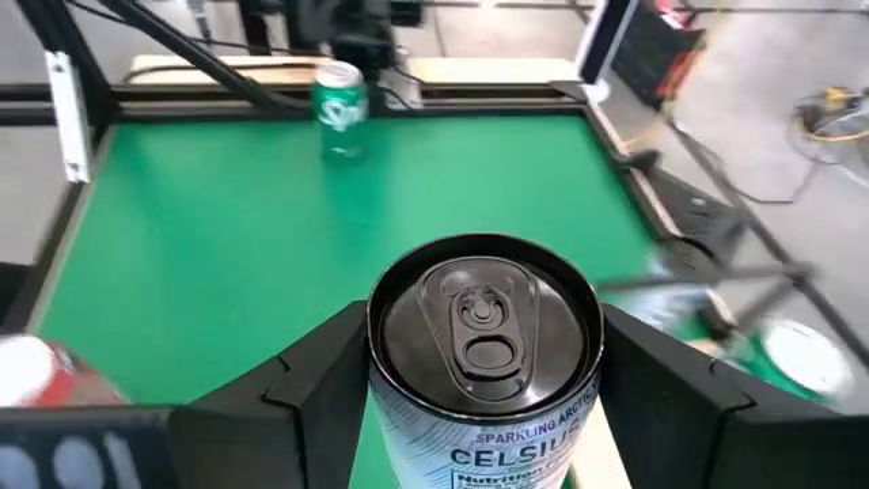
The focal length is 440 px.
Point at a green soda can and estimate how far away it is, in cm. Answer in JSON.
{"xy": [340, 83], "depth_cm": 52.3}
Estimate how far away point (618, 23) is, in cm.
208.4
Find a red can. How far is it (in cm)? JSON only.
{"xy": [46, 378], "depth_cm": 28.8}
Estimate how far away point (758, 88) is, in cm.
257.2
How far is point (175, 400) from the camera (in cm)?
40.1
